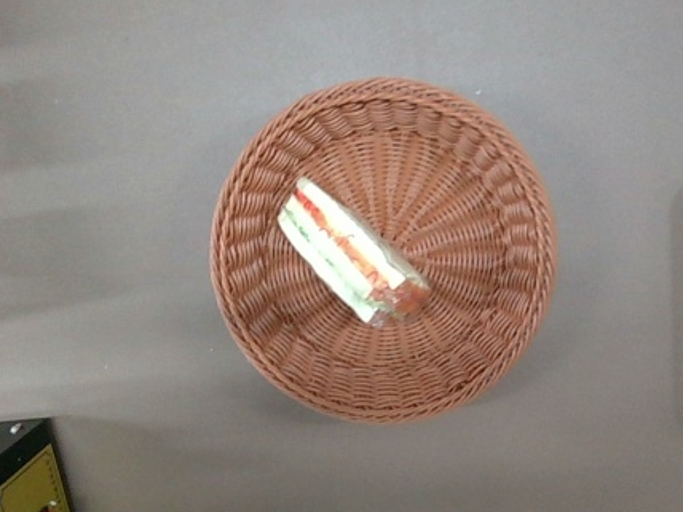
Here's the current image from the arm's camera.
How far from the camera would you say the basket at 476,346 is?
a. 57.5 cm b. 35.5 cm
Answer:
a
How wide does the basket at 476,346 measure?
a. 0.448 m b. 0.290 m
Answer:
b
